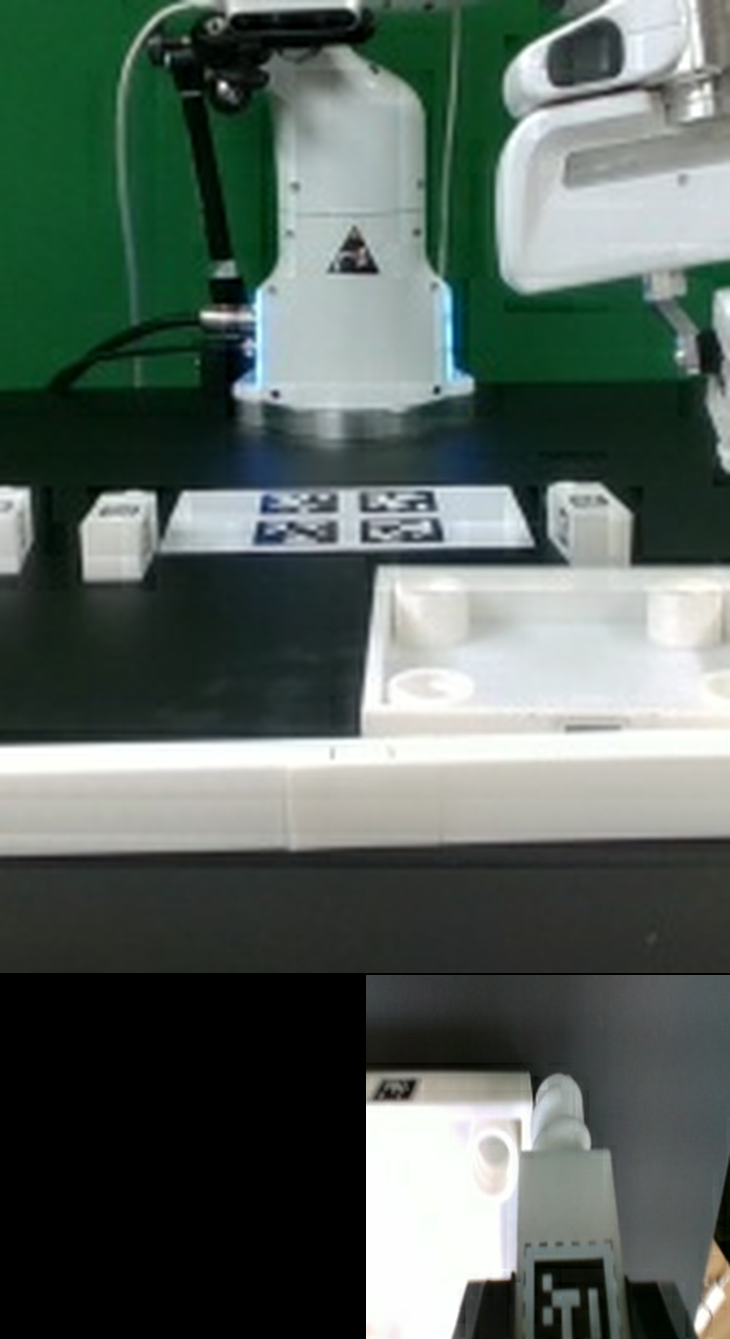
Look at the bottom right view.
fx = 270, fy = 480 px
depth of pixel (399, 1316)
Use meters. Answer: 0.226 m
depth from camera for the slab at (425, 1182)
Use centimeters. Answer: 20.0 cm
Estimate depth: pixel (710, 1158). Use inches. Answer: 9.2 in
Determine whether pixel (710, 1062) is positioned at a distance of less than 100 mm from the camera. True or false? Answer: false
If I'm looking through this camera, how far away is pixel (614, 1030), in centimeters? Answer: 19.2 cm
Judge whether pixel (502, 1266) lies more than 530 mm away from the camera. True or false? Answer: false
